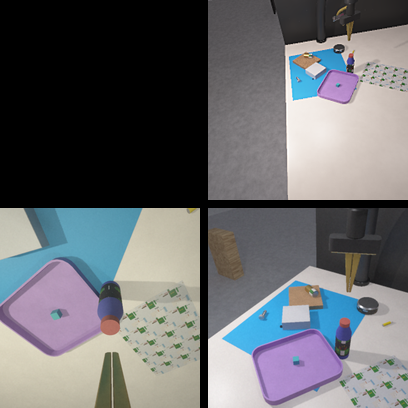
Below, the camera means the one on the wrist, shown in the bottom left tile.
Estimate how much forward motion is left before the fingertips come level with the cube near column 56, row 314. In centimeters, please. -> About 20.6 centimeters.
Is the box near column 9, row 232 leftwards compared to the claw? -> Yes.
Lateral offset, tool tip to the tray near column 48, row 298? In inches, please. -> Left by 6.0 inches.
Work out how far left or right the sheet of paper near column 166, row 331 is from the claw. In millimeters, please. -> Right by 162 millimeters.
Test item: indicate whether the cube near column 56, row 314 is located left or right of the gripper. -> Left.
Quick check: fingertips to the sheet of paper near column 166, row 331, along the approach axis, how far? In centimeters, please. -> About 22.7 centimeters.
